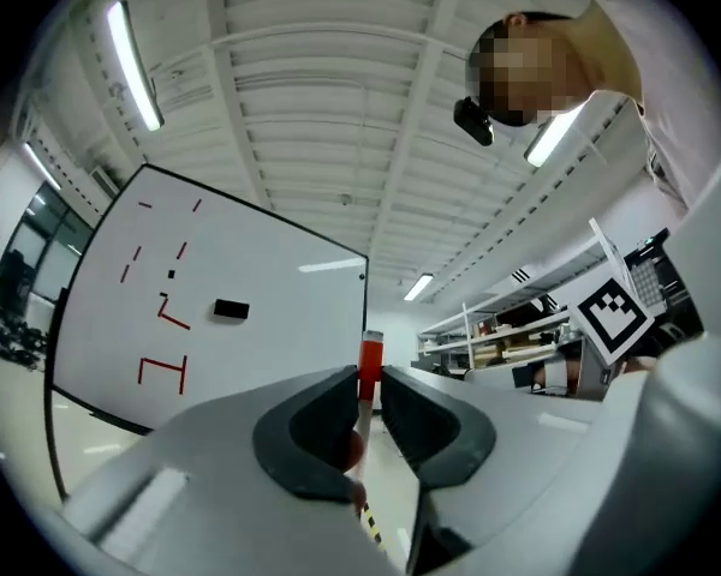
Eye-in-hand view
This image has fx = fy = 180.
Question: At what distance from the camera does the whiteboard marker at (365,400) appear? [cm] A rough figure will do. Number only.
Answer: 10

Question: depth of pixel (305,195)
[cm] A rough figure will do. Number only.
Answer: 210

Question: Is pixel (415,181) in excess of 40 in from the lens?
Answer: yes

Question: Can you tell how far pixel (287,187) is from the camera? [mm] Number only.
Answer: 1993

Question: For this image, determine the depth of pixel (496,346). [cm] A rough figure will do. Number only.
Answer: 183

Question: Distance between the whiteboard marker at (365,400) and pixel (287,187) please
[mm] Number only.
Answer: 2470

